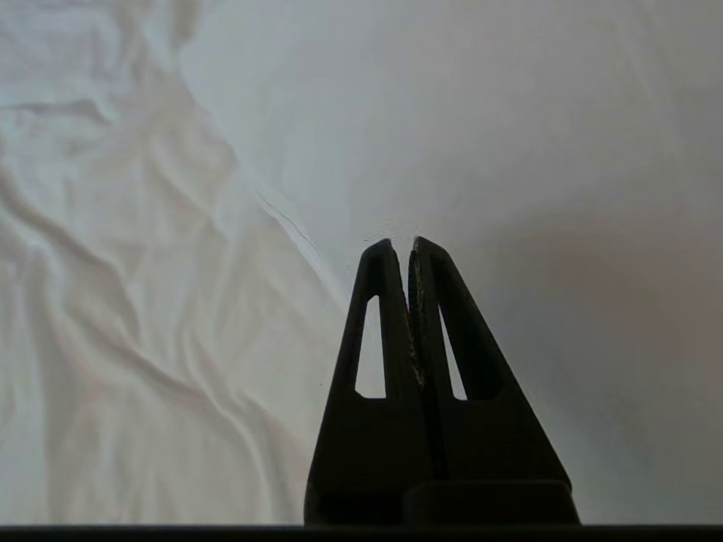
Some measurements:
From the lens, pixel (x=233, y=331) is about 35.1 centimetres away.
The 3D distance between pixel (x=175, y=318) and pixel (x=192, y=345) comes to 2.6 centimetres.
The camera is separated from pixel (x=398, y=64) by 35.5 centimetres.
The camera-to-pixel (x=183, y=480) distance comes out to 33.9 centimetres.
